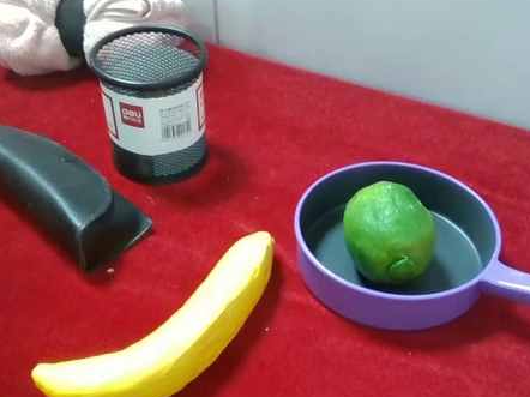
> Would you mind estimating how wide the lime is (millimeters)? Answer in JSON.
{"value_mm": 62}
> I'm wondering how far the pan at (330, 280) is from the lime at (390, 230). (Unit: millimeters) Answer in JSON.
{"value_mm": 51}
